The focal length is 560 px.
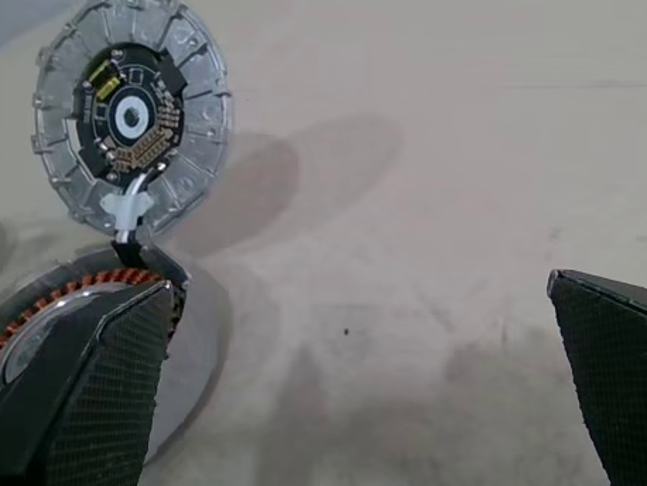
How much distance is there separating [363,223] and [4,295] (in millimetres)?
145

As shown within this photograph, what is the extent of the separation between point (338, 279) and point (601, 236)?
9.2cm

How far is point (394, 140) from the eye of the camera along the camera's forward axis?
0.884 feet

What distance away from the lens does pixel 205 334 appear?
0.186 metres

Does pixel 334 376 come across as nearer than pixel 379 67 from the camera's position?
Yes

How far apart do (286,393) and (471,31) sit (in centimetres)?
25.0

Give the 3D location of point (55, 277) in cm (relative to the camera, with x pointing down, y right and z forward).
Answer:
(1.4, -10.6, 21.8)

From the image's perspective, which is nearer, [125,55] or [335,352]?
[335,352]

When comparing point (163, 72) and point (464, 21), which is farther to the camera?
point (464, 21)

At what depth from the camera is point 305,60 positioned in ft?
1.217

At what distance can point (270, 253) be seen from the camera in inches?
9.22

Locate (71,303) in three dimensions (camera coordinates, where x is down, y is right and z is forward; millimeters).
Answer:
(23, -95, 207)

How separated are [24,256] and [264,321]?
0.165 meters

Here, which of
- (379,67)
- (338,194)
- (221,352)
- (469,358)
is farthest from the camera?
(379,67)

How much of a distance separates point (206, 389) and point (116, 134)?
0.349 feet

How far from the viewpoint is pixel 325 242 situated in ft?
0.751

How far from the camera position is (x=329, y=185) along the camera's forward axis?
10.12 inches

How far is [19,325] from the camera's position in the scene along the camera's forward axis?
20.5 centimetres

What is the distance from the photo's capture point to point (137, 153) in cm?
21.6

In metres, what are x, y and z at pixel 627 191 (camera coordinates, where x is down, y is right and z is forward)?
(-0.018, 0.108, 0.199)

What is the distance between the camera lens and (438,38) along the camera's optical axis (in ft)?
1.096

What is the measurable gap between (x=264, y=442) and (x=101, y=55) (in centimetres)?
15.8

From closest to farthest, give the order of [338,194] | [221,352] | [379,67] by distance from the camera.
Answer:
1. [221,352]
2. [338,194]
3. [379,67]
